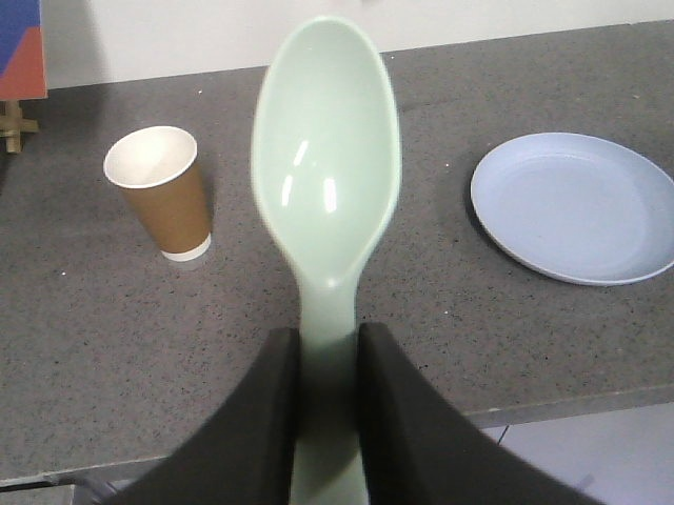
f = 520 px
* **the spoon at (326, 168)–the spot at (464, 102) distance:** 65.6 cm
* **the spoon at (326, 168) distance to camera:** 14.2 cm
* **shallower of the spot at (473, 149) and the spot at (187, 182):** the spot at (187, 182)
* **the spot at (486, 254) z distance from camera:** 56.3 cm
